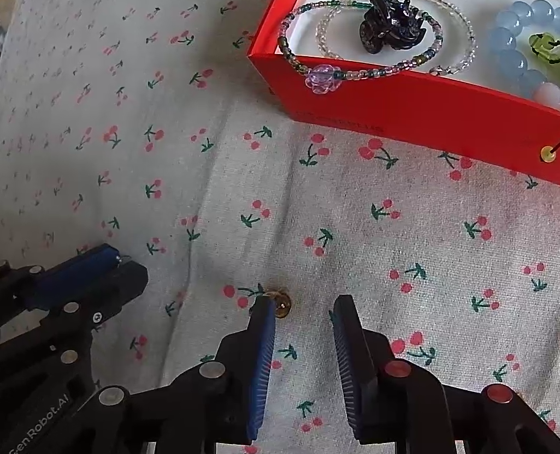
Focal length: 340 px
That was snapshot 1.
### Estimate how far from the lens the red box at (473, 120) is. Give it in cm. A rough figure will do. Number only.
10

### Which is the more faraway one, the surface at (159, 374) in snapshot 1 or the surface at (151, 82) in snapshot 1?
surface at (151, 82) in snapshot 1

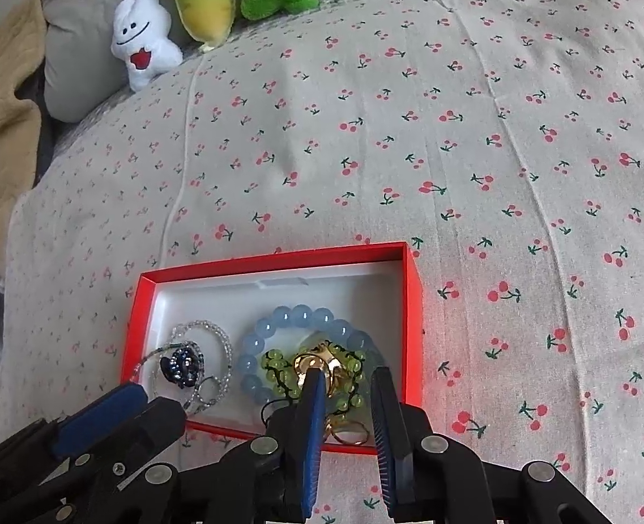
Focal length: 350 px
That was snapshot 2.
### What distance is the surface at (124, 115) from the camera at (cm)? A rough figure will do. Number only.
39

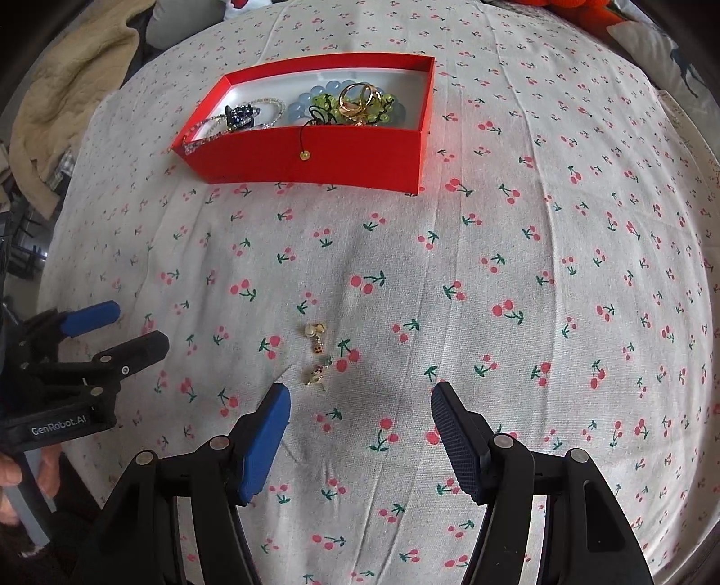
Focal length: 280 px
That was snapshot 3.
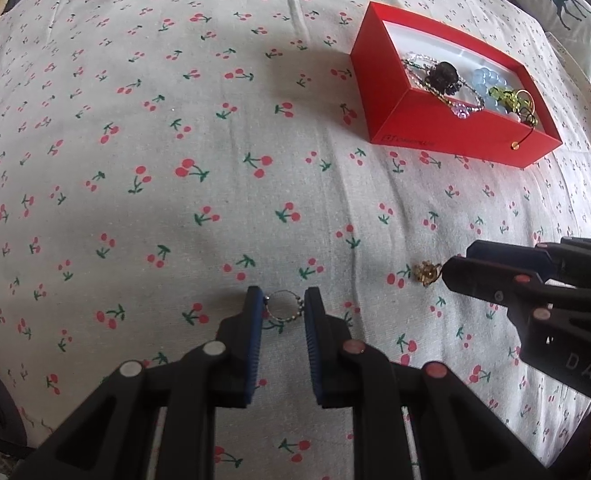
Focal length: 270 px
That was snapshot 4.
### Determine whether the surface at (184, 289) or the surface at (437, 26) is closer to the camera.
surface at (184, 289)

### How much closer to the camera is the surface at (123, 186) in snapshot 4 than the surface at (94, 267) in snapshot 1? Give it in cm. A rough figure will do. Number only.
3

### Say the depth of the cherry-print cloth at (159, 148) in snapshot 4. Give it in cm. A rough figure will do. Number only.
13

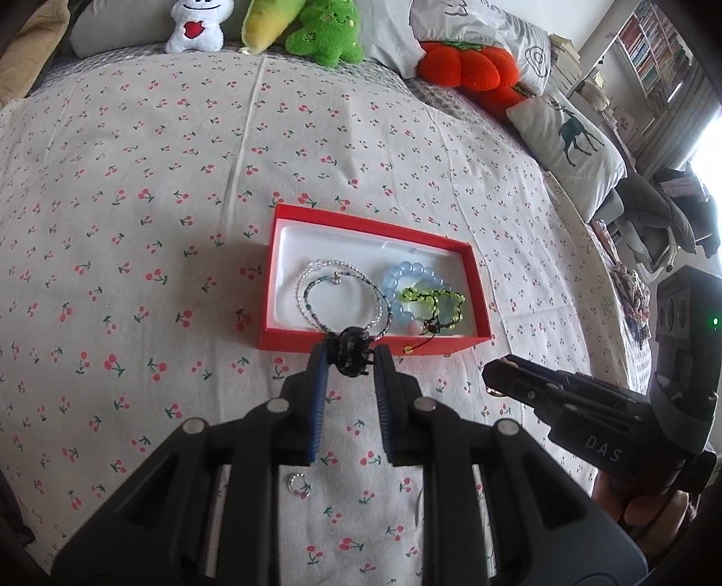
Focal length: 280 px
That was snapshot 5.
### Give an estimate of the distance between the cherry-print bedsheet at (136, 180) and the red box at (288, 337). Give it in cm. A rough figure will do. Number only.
22

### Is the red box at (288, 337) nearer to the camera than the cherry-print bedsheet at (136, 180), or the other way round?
red box

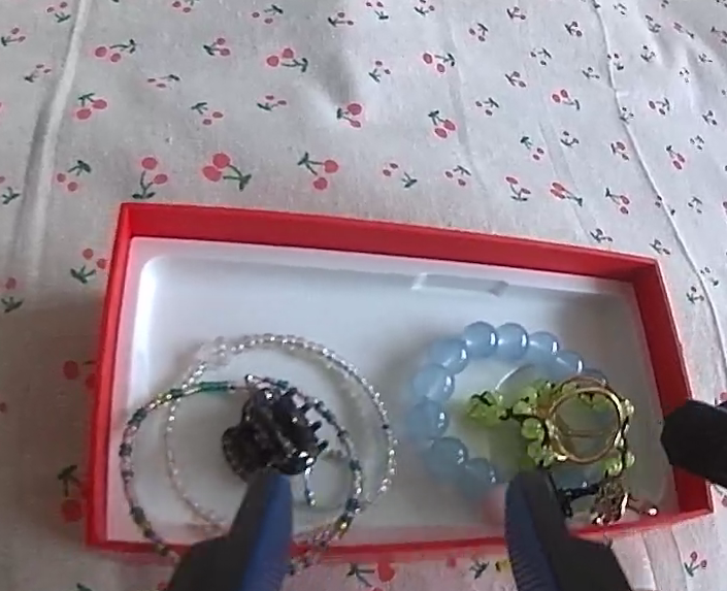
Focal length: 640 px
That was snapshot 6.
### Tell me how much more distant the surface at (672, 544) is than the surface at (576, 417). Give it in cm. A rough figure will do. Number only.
3

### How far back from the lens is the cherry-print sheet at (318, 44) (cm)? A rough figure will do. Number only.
28

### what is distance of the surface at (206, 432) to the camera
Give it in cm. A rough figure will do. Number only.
16

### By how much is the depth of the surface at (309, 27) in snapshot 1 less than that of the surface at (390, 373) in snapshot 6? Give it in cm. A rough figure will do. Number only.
6

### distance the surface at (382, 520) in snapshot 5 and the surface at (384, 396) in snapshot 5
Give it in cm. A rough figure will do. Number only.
16

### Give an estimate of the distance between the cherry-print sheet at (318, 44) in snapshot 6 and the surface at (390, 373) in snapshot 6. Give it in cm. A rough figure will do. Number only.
17

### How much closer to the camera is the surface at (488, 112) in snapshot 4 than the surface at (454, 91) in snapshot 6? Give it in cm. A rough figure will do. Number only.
18

